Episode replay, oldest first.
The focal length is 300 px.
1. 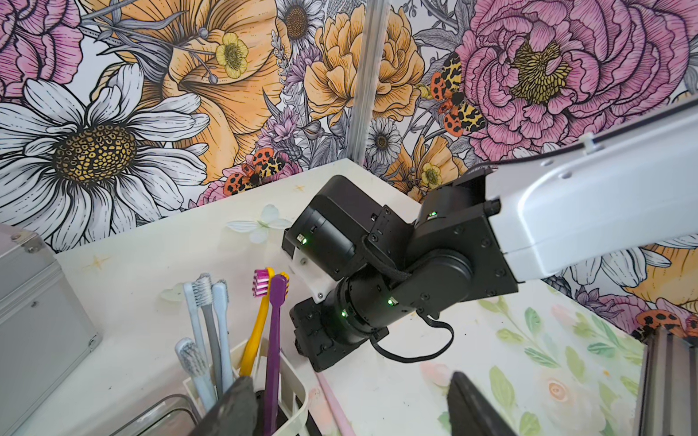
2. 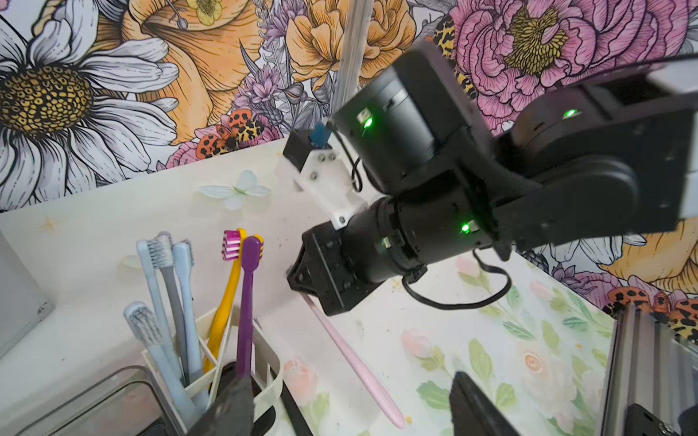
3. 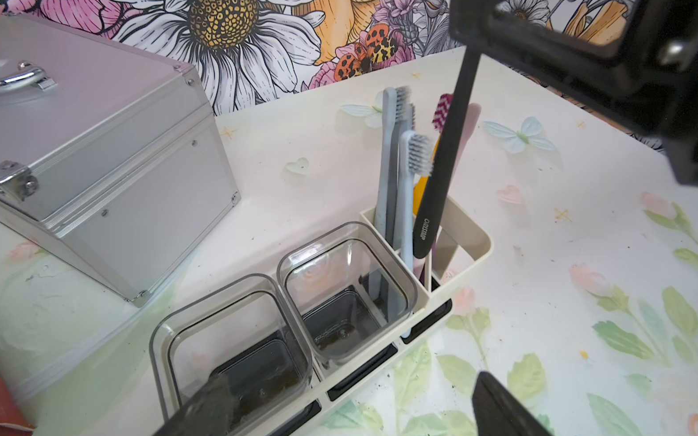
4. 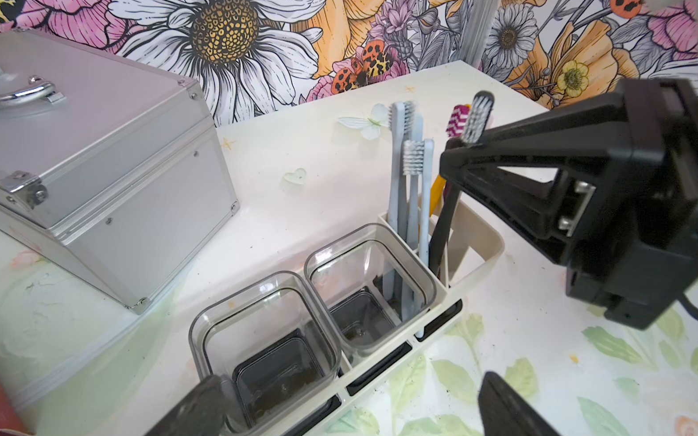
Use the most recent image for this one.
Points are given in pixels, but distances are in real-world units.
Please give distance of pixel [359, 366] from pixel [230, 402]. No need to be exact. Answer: 0.08 metres
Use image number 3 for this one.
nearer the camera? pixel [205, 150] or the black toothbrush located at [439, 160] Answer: The black toothbrush located at [439, 160]
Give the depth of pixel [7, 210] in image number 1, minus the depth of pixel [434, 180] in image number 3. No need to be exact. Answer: 0.25 metres
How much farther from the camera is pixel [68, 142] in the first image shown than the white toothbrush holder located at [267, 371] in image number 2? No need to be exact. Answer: 0.17 metres
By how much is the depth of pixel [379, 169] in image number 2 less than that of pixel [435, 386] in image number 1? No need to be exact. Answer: 0.19 metres
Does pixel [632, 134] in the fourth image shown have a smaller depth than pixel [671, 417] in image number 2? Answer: Yes
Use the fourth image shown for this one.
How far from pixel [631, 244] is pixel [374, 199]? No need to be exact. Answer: 0.32 metres
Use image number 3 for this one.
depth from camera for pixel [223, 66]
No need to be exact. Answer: 0.48 metres
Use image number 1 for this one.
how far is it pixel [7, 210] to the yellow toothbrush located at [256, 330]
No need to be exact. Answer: 0.42 metres
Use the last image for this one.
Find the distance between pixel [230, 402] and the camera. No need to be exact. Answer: 0.19 metres
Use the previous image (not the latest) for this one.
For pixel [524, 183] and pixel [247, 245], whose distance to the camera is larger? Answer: Pixel [524, 183]
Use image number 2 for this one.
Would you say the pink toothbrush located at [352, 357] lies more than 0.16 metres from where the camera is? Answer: Yes
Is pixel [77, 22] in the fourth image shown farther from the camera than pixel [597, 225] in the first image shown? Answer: Yes
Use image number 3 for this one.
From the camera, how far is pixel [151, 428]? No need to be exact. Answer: 0.24 metres
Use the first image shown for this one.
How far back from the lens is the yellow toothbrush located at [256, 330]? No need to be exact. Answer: 0.26 metres
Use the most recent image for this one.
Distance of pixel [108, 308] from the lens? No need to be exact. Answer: 0.31 metres
